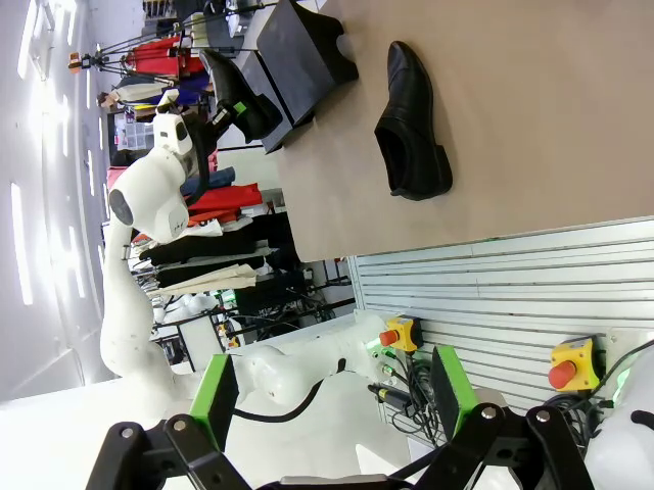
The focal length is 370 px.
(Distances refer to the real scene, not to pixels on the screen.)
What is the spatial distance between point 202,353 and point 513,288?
948 millimetres

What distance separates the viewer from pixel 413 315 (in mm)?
951

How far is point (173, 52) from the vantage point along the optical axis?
3.586m

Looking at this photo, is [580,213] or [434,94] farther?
[434,94]

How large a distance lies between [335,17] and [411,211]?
47.1 cm

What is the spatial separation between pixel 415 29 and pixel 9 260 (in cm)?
371.9

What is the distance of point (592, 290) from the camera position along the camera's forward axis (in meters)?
0.494

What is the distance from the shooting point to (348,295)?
282.8cm

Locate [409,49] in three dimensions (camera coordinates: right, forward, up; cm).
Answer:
(13.7, 54.6, 33.5)

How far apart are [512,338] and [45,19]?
5654 millimetres

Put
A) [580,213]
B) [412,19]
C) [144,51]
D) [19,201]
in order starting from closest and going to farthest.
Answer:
[580,213], [412,19], [19,201], [144,51]

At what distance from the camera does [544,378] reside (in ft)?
1.981

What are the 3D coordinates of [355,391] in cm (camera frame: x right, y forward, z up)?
(11.0, 137.2, -54.7)

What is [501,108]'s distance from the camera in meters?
0.445

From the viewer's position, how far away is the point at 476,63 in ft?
1.499

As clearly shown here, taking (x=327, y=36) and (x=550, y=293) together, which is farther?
(x=327, y=36)

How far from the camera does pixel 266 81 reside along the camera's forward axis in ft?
2.890

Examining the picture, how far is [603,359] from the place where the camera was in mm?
473

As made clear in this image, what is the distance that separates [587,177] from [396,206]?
1.257ft

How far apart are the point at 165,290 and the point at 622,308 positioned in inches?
80.52

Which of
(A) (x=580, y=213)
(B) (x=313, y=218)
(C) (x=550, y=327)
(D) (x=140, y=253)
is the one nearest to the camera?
(A) (x=580, y=213)

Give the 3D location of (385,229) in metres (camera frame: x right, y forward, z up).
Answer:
(0.120, 0.752, 0.044)

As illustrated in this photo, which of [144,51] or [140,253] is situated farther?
[144,51]
